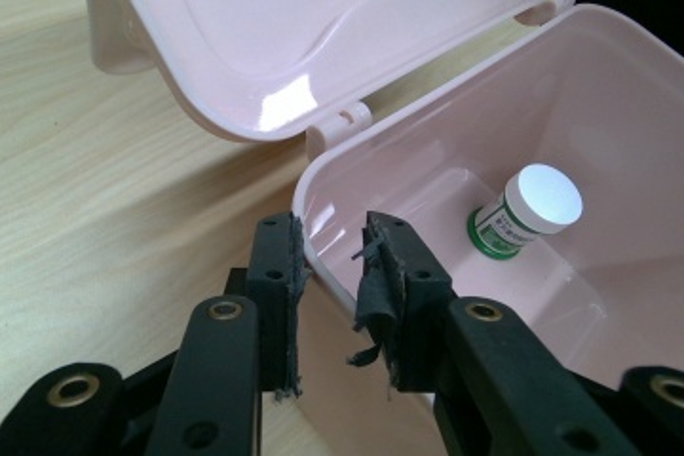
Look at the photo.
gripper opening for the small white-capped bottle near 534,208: 3 cm
